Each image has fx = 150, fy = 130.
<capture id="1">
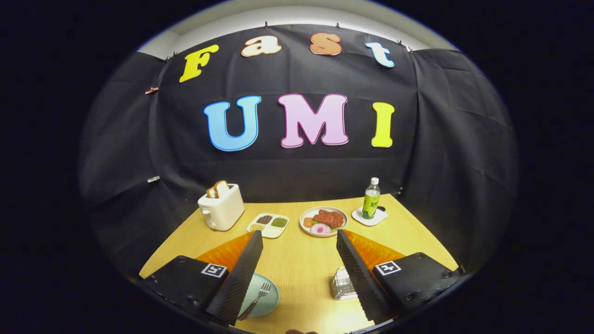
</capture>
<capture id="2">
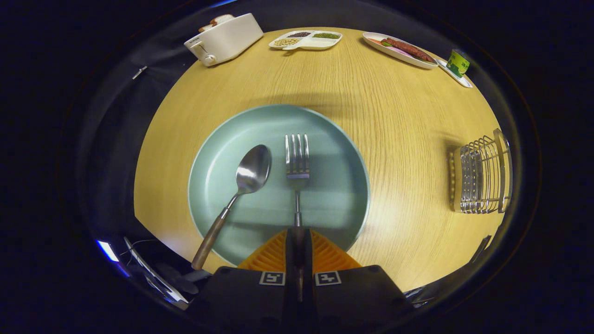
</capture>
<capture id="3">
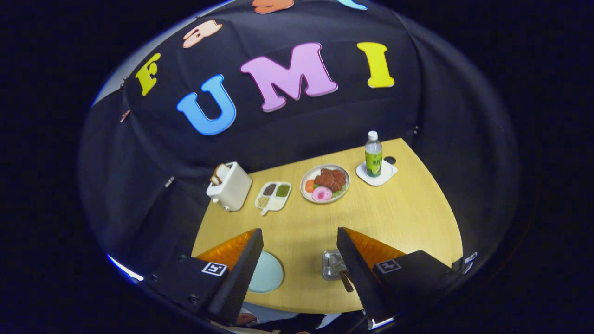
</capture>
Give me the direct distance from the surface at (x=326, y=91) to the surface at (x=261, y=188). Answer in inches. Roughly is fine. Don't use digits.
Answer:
twenty-four inches
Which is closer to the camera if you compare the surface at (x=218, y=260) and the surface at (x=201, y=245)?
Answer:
the surface at (x=218, y=260)
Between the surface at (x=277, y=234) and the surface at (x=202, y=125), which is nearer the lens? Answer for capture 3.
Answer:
the surface at (x=277, y=234)
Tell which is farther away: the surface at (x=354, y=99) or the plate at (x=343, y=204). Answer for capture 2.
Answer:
the surface at (x=354, y=99)
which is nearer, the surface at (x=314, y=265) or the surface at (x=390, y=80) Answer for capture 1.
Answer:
the surface at (x=314, y=265)
